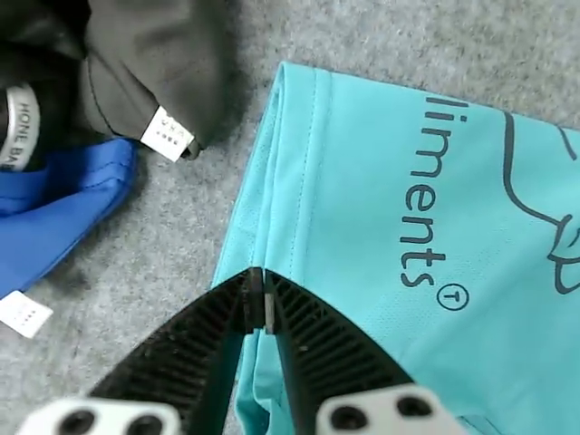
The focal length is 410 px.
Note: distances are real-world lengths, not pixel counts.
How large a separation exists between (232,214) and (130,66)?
0.230ft

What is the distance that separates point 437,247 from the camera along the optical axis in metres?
0.165

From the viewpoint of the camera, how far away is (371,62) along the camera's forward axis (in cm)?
17.2

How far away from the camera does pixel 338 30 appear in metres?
0.170

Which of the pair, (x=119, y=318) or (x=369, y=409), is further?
(x=119, y=318)

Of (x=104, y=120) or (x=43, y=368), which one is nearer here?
(x=104, y=120)

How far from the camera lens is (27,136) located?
137 millimetres

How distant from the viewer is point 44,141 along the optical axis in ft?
0.482

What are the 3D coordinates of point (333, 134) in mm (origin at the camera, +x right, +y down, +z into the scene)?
(21, -30, 159)

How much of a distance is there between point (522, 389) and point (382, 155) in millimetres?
116

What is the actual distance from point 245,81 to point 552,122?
0.434 feet

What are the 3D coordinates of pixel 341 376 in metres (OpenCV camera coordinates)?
(0.013, 0.035, 0.086)

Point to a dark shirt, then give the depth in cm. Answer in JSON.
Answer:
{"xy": [145, 64], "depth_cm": 13.2}

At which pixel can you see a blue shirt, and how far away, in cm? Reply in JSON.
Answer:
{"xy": [55, 208], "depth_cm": 15.2}

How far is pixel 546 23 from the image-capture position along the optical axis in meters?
0.173

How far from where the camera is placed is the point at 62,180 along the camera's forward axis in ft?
0.548

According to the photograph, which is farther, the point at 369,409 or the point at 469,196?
the point at 469,196

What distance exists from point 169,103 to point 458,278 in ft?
0.420

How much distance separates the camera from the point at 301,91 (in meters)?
0.161
